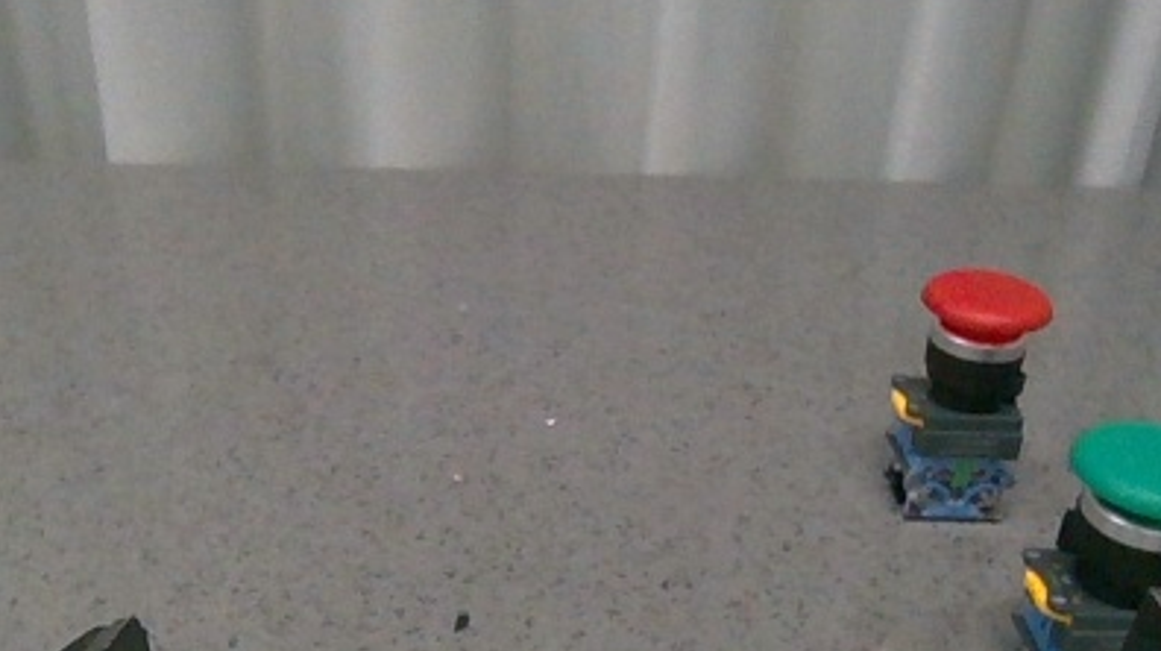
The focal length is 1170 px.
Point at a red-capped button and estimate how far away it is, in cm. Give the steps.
Location: (989, 309)
Edge pixels: (927, 306), (1051, 306)
Apparent span = 1051 - 927 = 124 px
Actual span ≈ 3.6 cm
Depth = focal length · actual span / apparent span = 1170 · 3.6 / 124 = 34.0 cm
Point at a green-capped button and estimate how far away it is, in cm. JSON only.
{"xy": [1159, 473], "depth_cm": 27.2}
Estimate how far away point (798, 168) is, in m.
0.699
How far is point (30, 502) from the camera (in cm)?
38.5
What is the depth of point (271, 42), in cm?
68.4
